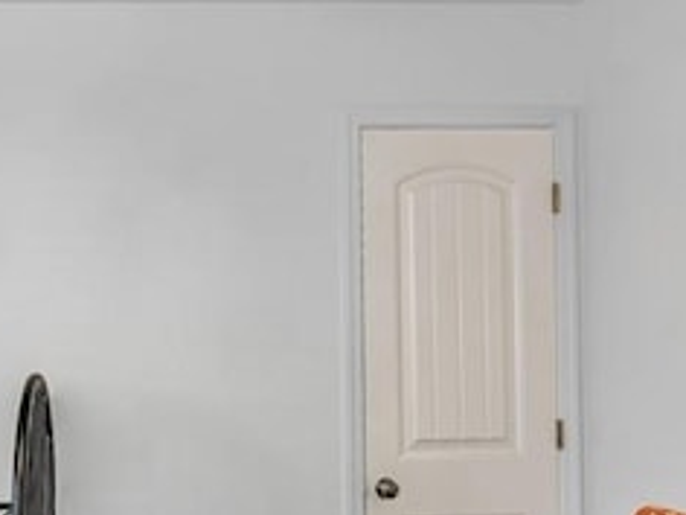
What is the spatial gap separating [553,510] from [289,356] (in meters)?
0.93

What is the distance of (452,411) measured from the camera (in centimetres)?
302

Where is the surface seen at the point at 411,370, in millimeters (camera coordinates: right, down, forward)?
(197, 350, 3013)

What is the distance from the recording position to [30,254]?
9.22ft

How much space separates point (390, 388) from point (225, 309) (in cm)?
55

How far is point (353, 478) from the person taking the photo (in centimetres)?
292

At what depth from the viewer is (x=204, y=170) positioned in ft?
9.71

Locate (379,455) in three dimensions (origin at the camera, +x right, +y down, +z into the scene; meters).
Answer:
(0.11, 0.60, 2.96)

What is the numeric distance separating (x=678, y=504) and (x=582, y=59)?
1.38 metres

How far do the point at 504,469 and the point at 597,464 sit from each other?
0.26m

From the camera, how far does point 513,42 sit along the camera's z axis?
3.23 metres

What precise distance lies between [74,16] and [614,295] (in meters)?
1.79

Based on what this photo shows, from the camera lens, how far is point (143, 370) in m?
2.84

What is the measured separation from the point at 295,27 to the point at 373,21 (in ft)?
0.79

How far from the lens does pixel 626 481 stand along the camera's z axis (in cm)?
289

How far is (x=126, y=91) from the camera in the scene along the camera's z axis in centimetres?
294

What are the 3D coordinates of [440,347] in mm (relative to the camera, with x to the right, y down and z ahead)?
(282, 281, 3044)

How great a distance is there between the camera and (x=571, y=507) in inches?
120
